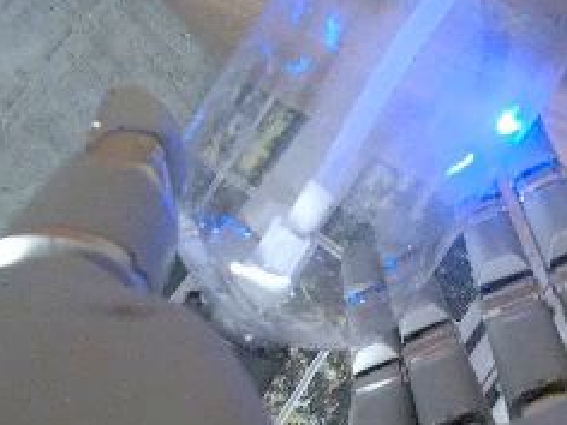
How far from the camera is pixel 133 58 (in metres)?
0.919

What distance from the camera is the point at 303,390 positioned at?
55.3 centimetres

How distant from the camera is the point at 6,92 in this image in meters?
0.860

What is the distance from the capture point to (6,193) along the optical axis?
891 mm

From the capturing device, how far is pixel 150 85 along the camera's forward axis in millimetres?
940

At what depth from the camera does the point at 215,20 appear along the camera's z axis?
0.746 metres
